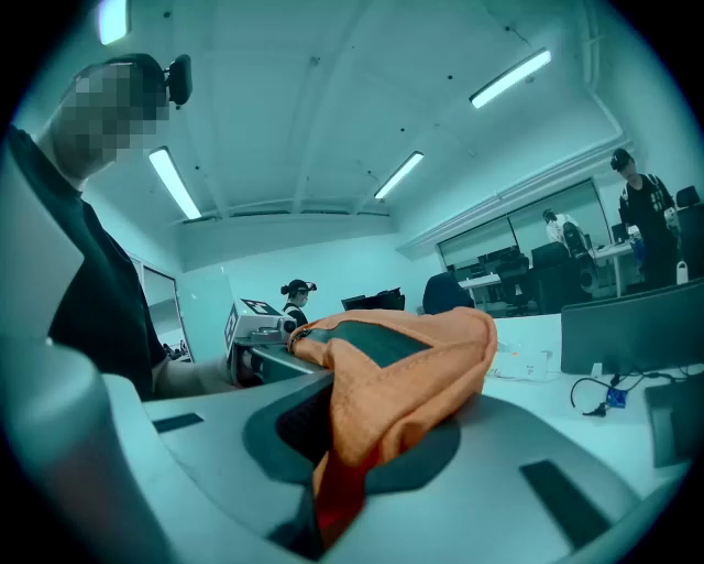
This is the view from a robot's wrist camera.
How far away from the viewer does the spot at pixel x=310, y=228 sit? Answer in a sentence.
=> I'd say 3.32 metres.
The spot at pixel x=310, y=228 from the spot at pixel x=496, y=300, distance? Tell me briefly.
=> Just about 4.17 metres.
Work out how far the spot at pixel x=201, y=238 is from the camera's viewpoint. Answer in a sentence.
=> It's about 2.41 metres away.
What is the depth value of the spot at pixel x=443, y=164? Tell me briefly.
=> 2.68 metres from the camera.
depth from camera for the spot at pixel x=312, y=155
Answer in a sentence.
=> The depth is 2.00 metres.
